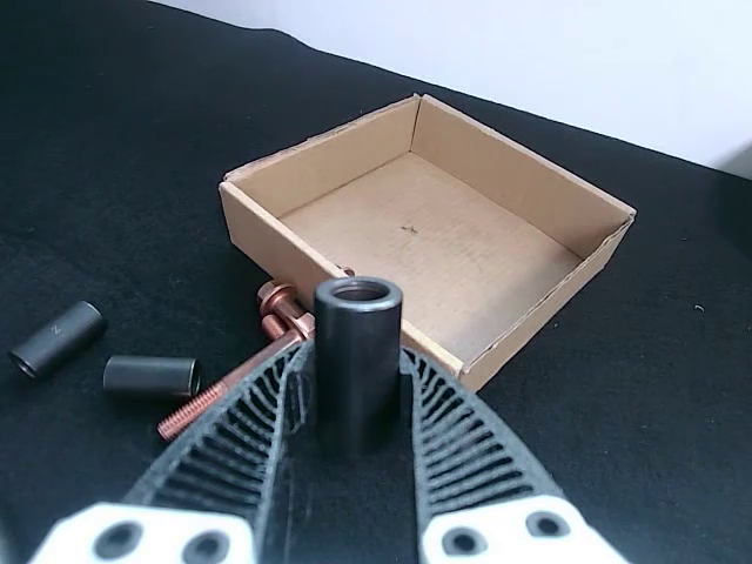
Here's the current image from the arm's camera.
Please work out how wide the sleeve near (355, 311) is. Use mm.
It measures about 18mm.
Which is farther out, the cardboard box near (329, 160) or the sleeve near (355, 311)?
The farther one is the cardboard box.
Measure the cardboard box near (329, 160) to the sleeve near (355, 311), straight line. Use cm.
It comes to 23cm.
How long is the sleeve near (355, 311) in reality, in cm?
Approximately 4cm.
